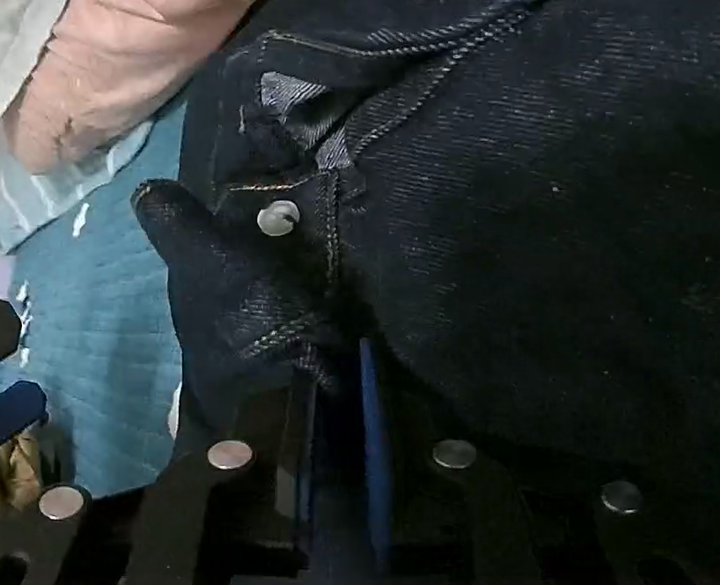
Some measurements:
Compute the norm of the vector from the surface at (239, 1) to the surface at (82, 288). In m, please. Just the number. 0.318
Compute the norm of the vector from the surface at (78, 55) to the surface at (99, 174). In m, please. Just the number. 0.178
Compute the norm of the vector from the surface at (89, 450) to the surface at (89, 22). In m, please. Just the number. 0.308
How far from the camera would you say the surface at (167, 440) is (m)? Just the number. 0.267
How far does the camera sit from the surface at (82, 288) (m)? Just the number. 0.453
What is the distance between the camera and the surface at (89, 450) (m)? Just the number. 0.355
Which one's nearer, the surface at (99, 174) or the surface at (89, 22)? surface at (89, 22)
